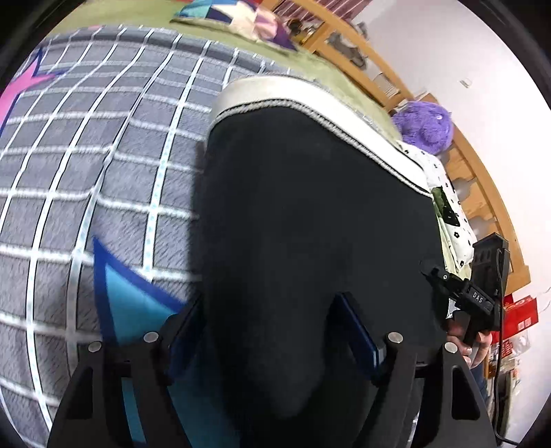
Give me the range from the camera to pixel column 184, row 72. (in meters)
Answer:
0.183 m
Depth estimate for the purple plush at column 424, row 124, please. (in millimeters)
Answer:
838 mm
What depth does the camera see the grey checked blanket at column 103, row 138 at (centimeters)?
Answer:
10.9 cm
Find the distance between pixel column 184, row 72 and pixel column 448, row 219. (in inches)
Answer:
37.8 in
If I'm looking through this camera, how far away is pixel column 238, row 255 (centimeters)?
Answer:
9.5 cm
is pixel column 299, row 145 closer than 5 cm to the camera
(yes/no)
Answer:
no
